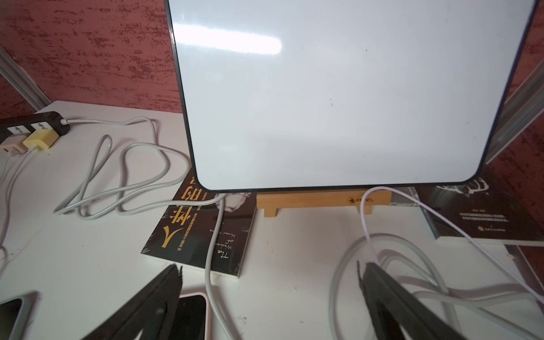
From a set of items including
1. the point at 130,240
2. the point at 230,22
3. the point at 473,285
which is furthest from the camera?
the point at 130,240

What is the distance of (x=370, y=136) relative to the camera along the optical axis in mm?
260

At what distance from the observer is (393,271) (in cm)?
25.4

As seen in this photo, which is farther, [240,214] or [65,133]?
[65,133]

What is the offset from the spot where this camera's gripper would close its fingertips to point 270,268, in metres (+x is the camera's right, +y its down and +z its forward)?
(0.002, 0.081, 0.169)

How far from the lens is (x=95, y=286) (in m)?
0.258

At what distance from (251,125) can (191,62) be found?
0.100m

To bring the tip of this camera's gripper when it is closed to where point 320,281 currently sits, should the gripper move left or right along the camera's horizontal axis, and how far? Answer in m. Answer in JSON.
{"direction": "right", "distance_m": 0.068}

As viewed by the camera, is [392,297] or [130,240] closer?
[392,297]

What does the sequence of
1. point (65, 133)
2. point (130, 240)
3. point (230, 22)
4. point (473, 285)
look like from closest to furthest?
point (230, 22) → point (473, 285) → point (130, 240) → point (65, 133)

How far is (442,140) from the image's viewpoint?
262 mm

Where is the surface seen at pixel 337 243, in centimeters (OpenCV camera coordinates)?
(10.2, 10.7, 28.3)

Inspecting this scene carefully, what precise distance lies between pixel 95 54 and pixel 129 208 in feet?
1.281

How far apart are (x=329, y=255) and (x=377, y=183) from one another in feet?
0.396

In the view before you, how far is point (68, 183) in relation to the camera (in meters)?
0.381

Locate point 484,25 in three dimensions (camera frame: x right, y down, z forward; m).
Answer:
(0.251, -0.152, 0.220)

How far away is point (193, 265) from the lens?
25.8 cm

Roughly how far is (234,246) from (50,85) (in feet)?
2.491

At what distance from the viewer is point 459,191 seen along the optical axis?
0.318m

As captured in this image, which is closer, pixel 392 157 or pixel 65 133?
pixel 392 157

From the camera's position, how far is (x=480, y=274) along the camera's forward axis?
24.9cm

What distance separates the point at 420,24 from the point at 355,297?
314 mm

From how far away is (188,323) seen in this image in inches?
8.86

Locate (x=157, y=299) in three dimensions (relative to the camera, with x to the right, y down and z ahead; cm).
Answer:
(-4.5, 5.1, 7.7)

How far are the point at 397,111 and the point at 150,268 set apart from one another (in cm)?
39.3

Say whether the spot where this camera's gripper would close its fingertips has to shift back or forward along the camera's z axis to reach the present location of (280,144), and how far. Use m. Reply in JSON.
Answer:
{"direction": "forward", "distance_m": 0.167}

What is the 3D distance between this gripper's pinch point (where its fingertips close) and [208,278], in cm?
18.5
